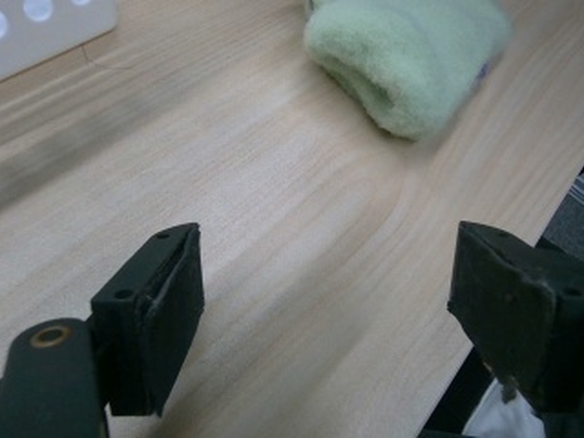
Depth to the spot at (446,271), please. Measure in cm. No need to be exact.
14 centimeters
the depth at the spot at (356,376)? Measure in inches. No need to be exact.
5 inches
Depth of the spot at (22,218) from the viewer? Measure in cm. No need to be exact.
12 centimeters
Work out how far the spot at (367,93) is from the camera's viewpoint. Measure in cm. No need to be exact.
15 centimeters
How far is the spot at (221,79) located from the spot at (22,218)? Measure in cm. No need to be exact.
9 centimeters
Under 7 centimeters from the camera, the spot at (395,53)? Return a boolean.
false
